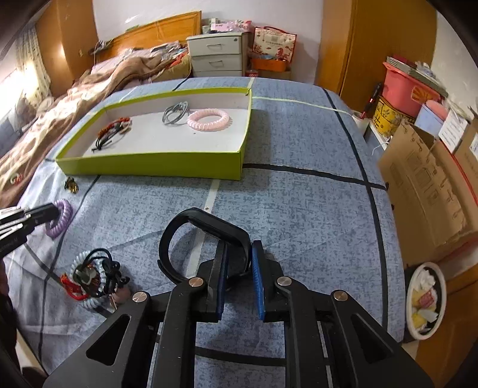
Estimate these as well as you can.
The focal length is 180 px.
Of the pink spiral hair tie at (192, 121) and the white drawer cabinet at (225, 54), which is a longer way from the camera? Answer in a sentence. The white drawer cabinet is deeper.
